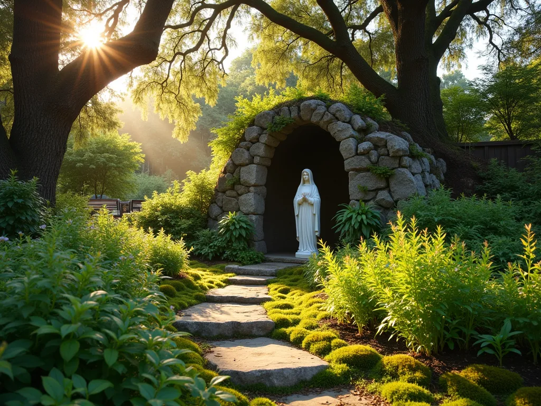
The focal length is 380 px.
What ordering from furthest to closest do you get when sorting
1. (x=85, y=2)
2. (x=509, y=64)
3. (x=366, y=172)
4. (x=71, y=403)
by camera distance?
(x=509, y=64)
(x=85, y=2)
(x=366, y=172)
(x=71, y=403)

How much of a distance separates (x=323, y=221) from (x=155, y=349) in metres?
8.64

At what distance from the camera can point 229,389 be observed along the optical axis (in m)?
2.60

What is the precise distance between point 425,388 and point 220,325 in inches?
83.5

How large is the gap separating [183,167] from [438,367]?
34290mm

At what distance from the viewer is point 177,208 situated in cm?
909

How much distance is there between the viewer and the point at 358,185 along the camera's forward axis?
23.8 feet

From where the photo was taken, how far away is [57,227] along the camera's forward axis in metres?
3.60

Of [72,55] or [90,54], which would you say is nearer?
[90,54]

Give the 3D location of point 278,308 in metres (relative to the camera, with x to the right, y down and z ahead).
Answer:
(0.09, 1.30, 4.68)

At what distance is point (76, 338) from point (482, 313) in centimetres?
290

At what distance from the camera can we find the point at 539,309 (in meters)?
2.73

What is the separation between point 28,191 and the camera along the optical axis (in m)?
4.96

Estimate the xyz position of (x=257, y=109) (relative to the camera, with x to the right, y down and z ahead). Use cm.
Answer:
(-30, -218, 891)

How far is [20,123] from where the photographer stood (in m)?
6.13

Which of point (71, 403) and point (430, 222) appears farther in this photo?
point (430, 222)

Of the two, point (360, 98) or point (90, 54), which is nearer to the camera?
point (90, 54)

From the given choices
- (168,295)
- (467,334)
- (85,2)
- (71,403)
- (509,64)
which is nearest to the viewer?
(71,403)

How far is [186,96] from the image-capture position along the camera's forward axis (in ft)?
38.8

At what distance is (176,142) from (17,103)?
29.6 metres

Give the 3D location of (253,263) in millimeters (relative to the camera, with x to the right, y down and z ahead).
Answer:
(-336, 1210, 7676)

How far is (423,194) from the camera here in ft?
23.3

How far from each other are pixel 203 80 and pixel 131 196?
61.0 feet
